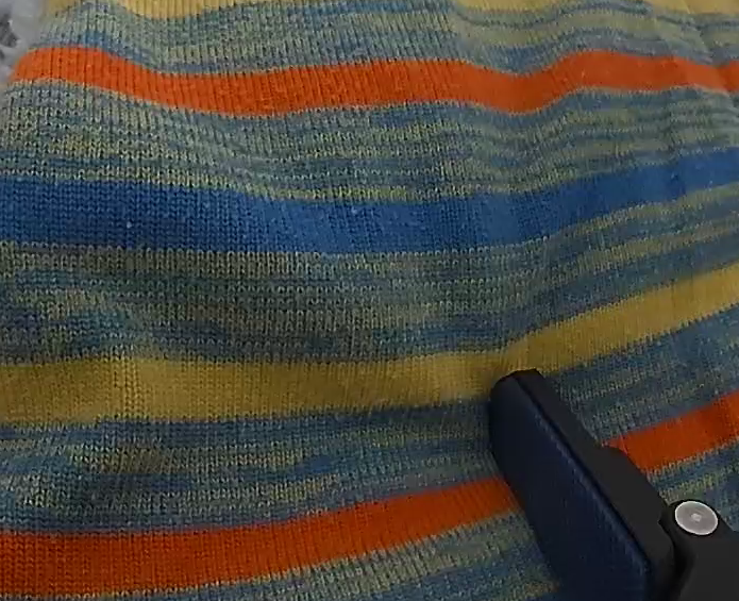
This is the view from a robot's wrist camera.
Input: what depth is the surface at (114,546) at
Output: 3.5 inches
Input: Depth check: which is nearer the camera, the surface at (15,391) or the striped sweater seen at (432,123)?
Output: the surface at (15,391)
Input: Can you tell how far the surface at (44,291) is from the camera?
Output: 3.7 inches
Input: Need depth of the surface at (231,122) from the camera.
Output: 4.6 inches
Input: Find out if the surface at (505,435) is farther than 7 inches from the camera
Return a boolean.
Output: false
